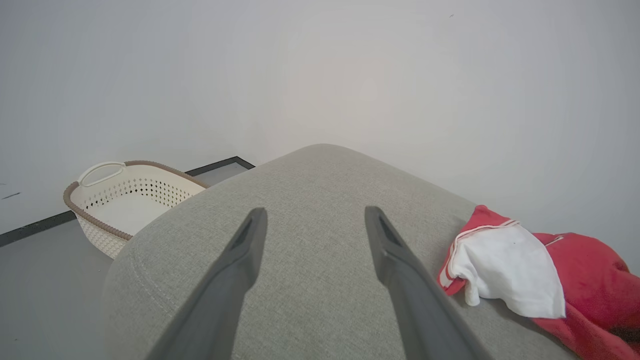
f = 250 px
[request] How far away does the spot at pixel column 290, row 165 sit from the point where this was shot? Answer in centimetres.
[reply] 43.7 centimetres
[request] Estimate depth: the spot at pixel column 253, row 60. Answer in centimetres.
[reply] 87.2 centimetres
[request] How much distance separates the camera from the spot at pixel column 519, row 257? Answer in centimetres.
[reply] 24.1 centimetres
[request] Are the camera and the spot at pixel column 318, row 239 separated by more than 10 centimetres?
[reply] yes
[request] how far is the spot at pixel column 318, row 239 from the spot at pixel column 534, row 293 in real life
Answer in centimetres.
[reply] 22.1 centimetres
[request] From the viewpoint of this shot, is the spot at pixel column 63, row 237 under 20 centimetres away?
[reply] no
